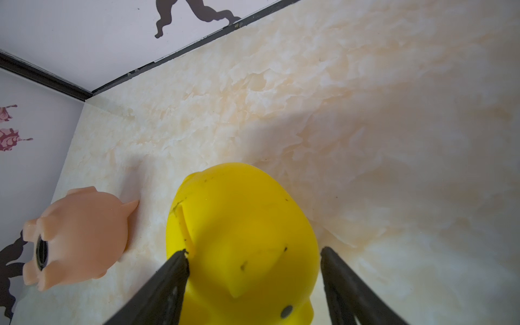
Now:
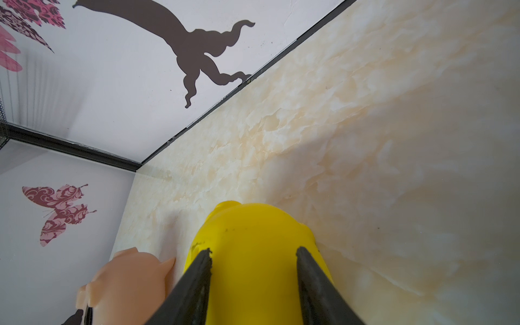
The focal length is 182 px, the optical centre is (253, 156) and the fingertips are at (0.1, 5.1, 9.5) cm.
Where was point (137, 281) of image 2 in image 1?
[98, 220]
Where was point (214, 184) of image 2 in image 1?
[187, 134]
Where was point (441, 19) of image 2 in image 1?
[438, 20]
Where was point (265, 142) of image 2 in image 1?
[248, 102]
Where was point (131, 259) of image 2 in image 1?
[89, 198]
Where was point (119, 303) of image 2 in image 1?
[78, 239]
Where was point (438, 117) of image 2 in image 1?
[406, 115]
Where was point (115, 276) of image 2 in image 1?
[72, 214]
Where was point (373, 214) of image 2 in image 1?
[335, 186]
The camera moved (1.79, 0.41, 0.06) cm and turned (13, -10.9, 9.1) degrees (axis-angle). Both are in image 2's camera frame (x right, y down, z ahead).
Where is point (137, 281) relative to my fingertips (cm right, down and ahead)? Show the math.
In image 1: (98, 220)
Lens distortion: small
Without the rotation = (98, 220) rotated by (-13, 10.9, -9.1) degrees = (150, 281)
Shift in x = 150 - 137 = 13 px
Pixels from centre = 150 - 253 = -103 px
Depth = (focal length · move right - pixels from centre · move ahead) / shift = (182 · 1.79 - (-103) · 0.06) / 13 = (325.78 - (-6.18)) / 13 = 331.96 / 13 = 25.5 cm
Right of the camera ≈ -16.2 cm
Down from the camera ≈ 16.3 cm
Offset = (right, down, depth) - fingertips = (-16.2, 16.3, 25.5) - (0.1, 5.1, 9.5) = (-16.3, 11.2, 16.0) cm
Between the fingers? no
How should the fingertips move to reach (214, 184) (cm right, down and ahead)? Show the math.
In image 1: (187, 134)
Lens distortion: small
Without the rotation = (187, 134) rotated by (-13, 10.9, -9.1) degrees = (225, 183)
Shift in x = 225 - 214 = 11 px
Pixels from centre = 225 - 253 = -28 px
Depth = (focal length · move right - pixels from centre · move ahead) / shift = (182 · 1.79 - (-28) · 0.06) / 11 = (325.78 - (-1.68)) / 11 = 327.46 / 11 = 29.8 cm
Right of the camera ≈ -6.3 cm
Down from the camera ≈ 4.3 cm
Offset = (right, down, depth) - fingertips = (-6.3, 4.3, 29.8) - (0.1, 5.1, 9.5) = (-6.4, -0.8, 20.3) cm
Between the fingers? no
